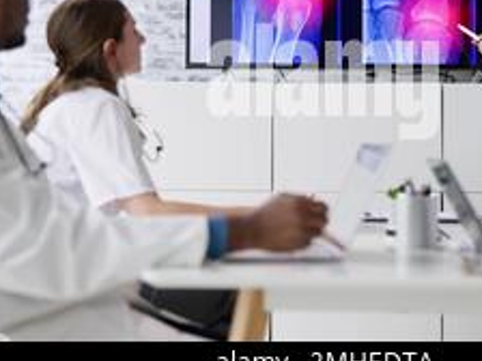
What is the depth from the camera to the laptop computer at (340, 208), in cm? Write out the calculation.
Edge pixels: (247, 263), (391, 145)
Actual size across the view: about 34.7 cm
Size in the image = sqrt((391 - 247)^2 + (263 - 145)^2) = 186 px
Focal length: about 1060 px
Distance from the camera = focal length * actual size / size in the image = 1060 * 34.7 / 186 = 197.8 cm
